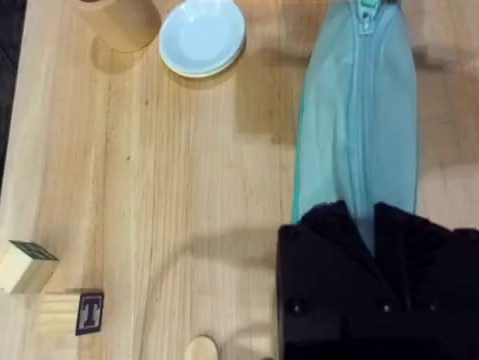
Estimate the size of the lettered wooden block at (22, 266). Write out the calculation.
Actual size ~ 4.2 cm
Opposite edges: (6, 291), (37, 244)
Apparent size = sqrt((37 - 6)**2 + (291 - 244)**2) = 56 px
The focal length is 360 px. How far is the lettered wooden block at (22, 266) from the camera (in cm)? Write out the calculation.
Distance = focal length * actual size / apparent size = 360 * 4.2 / 56 = 27.0 cm
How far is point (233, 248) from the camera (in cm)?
28.1
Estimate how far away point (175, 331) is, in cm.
27.1
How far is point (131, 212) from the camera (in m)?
0.302
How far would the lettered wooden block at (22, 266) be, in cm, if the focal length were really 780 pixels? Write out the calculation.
Distance = focal length * actual size / apparent size = 780 * 4.2 / 56 = 58.5 cm
